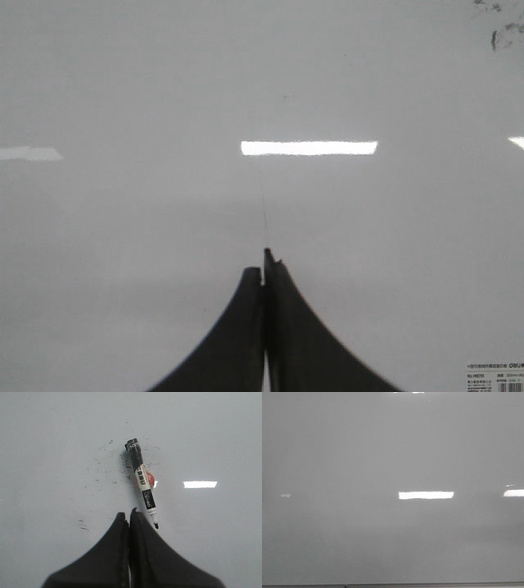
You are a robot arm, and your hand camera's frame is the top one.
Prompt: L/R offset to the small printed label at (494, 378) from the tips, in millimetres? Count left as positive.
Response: -179

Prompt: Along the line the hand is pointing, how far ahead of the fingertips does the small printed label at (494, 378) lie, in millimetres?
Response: 148

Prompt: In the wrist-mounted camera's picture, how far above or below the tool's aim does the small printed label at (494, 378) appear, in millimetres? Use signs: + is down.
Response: +181

